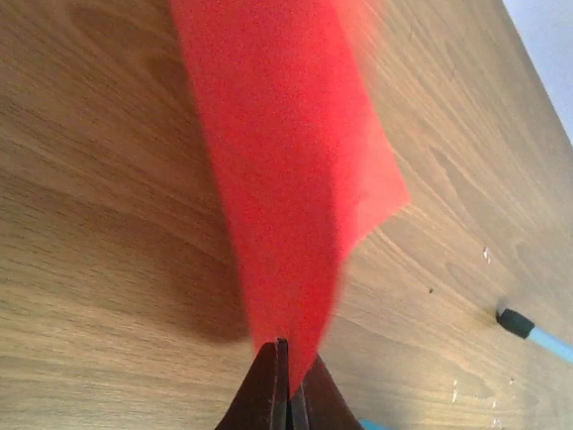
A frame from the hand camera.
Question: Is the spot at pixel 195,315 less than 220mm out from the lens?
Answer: yes

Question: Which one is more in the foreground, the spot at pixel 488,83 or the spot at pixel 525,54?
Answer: The spot at pixel 488,83, I think.

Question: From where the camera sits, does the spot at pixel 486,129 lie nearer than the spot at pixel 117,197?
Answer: no

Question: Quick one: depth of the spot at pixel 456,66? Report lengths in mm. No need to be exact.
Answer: Looks like 317mm.

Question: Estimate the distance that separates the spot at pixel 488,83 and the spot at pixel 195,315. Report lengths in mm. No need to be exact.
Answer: It comes to 348mm.

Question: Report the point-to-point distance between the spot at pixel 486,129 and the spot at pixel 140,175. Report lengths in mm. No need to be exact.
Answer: About 326mm, straight-line.

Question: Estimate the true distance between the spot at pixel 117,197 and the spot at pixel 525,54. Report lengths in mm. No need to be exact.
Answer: About 483mm, straight-line.

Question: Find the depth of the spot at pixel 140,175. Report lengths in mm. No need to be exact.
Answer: The camera is 137mm from the spot at pixel 140,175.

